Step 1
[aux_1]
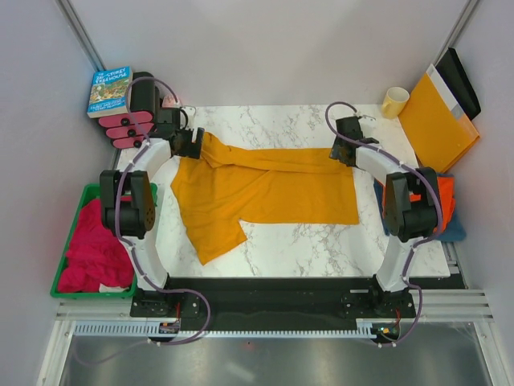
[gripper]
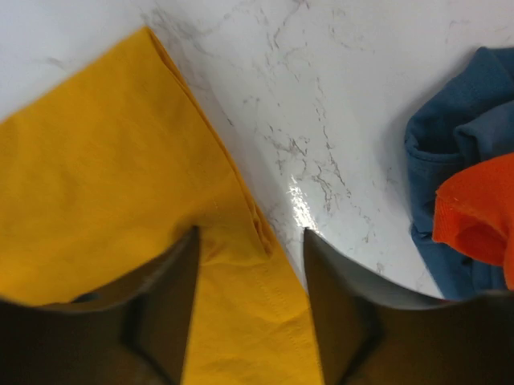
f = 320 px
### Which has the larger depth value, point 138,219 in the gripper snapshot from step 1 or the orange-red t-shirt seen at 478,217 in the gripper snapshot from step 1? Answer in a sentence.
Point 138,219 in the gripper snapshot from step 1 is further.

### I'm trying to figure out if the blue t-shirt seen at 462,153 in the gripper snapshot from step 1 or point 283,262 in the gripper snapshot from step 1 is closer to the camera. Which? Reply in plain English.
The blue t-shirt seen at 462,153 in the gripper snapshot from step 1, by the look of it.

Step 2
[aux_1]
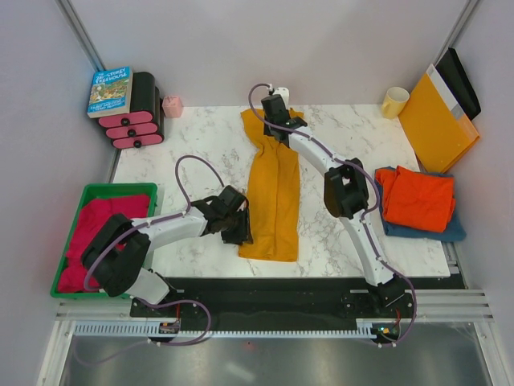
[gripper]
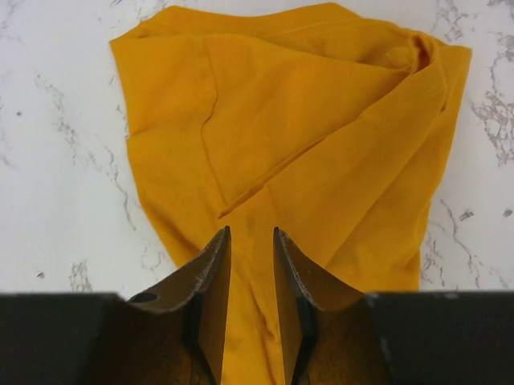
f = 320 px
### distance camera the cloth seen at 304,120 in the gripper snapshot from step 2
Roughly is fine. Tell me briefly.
Maybe 0.20 metres.

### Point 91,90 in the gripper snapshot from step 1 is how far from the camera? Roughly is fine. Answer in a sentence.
It's 0.15 metres away.

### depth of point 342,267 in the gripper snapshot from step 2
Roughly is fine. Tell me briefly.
Depth: 0.19 metres.

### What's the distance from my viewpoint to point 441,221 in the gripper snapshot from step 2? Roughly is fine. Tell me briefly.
Approximately 0.21 metres.

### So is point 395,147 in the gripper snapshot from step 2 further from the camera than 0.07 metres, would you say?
yes

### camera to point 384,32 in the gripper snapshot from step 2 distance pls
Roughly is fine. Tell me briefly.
Maybe 0.21 metres.

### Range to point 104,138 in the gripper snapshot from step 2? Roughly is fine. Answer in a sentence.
The depth is 0.24 metres.

